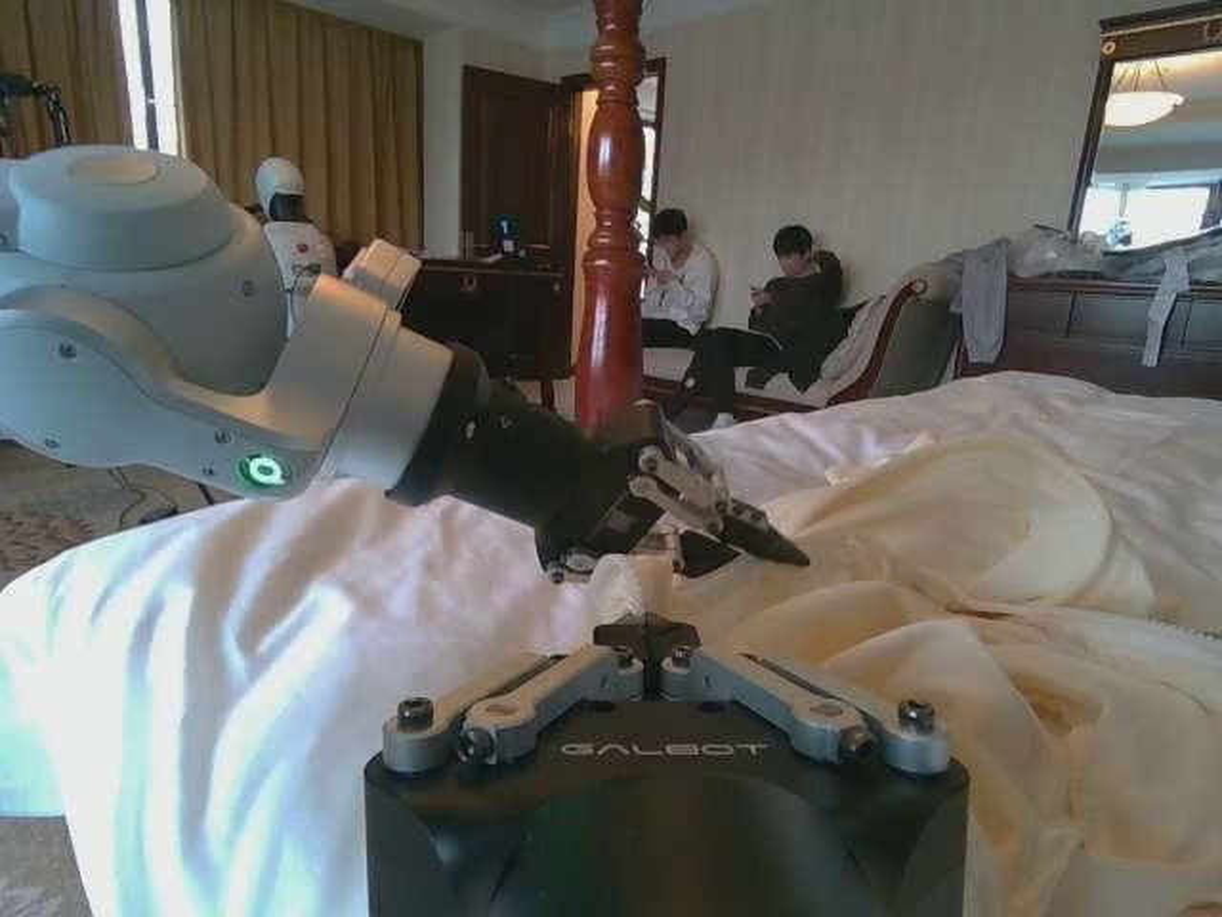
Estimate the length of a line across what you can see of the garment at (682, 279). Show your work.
Physical span ≈ 47.4 cm
Edges: (672, 320), (692, 242)
Span in the image = √((692 − 672)² + (320 − 242)²) = 81 px
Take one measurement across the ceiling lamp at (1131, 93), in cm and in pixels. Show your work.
Physical span ≈ 22.5 cm
Edges: (1119, 77), (1152, 121)
Span in the image = √((1152 − 1119)² + (121 − 77)²) = 55 px
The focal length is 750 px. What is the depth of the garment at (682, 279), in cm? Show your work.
Distance = focal length × physical span ÷ span in the image = 750 × 47.4 ÷ 81 = 438.9 cm
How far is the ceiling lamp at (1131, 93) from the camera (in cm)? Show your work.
Distance = focal length × physical span ÷ span in the image = 750 × 22.5 ÷ 55 = 306.8 cm
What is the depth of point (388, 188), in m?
5.301
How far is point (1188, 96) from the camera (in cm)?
283.4
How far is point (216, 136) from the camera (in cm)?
449.4
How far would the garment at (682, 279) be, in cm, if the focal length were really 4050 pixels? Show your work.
Distance = focal length × physical span ÷ span in the image = 4050 × 47.4 ÷ 81 = 2370.0 cm
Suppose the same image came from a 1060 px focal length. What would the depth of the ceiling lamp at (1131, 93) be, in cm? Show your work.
Distance = focal length × physical span ÷ span in the image = 1060 × 22.5 ÷ 55 = 433.6 cm
